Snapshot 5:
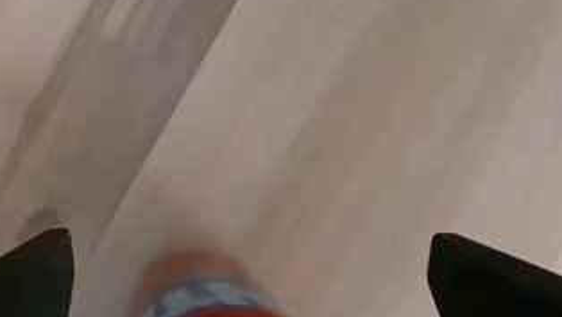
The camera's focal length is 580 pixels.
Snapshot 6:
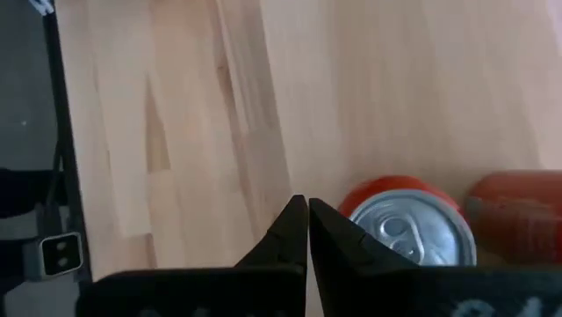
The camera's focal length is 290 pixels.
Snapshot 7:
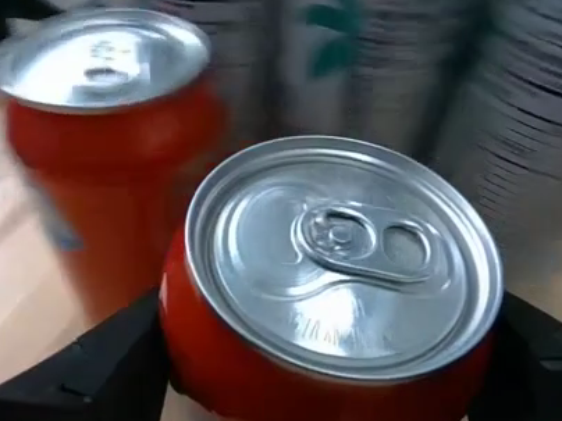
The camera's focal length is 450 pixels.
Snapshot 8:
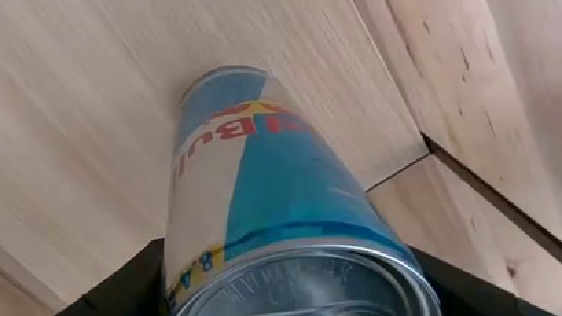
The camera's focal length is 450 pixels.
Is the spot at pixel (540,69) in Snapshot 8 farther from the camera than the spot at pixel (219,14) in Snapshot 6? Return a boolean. false
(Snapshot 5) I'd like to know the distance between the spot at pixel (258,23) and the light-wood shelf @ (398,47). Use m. 0.067 m
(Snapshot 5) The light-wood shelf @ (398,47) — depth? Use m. 0.279 m
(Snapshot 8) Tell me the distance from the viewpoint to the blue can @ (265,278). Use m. 0.072 m
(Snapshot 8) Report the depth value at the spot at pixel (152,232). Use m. 0.212 m
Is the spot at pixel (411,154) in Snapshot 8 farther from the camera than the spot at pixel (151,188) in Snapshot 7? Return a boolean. true
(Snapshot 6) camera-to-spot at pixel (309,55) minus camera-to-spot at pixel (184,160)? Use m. -0.075 m
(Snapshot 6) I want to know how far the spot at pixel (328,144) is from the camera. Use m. 0.251 m
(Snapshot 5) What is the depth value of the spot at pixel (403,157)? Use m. 0.280 m
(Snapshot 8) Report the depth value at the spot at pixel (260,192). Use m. 0.081 m
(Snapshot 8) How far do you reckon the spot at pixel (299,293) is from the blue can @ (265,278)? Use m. 0.007 m
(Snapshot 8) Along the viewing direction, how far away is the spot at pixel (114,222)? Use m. 0.207 m
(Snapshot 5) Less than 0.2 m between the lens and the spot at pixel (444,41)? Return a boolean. false
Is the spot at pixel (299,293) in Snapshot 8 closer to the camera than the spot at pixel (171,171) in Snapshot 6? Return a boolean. true
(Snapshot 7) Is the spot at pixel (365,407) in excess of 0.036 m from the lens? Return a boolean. true
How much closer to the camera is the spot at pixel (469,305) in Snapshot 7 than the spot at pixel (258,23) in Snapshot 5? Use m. 0.187 m
